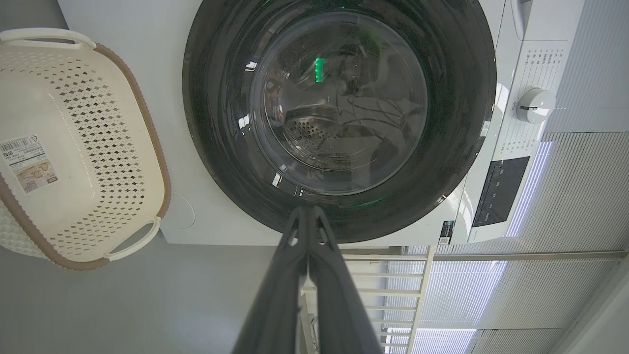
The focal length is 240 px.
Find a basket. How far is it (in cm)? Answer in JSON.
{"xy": [86, 182], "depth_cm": 40.1}
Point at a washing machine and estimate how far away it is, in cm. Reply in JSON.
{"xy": [363, 107], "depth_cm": 37.7}
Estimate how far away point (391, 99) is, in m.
0.363
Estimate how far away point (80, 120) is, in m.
0.379
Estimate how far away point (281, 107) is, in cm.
39.4
